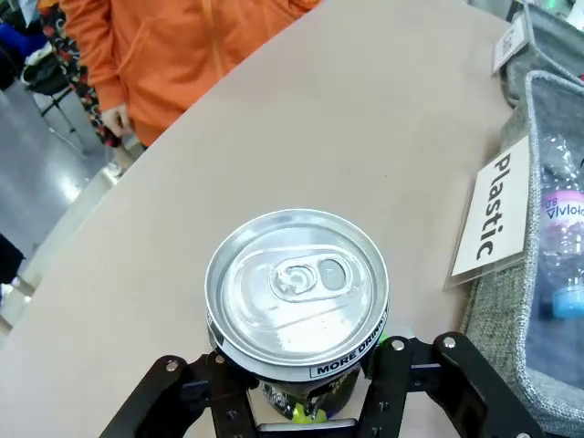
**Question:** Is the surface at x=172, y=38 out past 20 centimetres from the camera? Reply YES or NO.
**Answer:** YES

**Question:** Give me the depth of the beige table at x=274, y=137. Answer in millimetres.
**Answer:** Approximately 307 millimetres

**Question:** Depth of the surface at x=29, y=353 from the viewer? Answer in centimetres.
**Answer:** Approximately 19.7 centimetres

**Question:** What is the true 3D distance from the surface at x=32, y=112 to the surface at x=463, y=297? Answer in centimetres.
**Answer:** Approximately 249.2 centimetres

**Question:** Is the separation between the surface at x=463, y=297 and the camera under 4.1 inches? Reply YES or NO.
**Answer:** NO

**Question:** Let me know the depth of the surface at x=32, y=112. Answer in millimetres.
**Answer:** Approximately 1638 millimetres

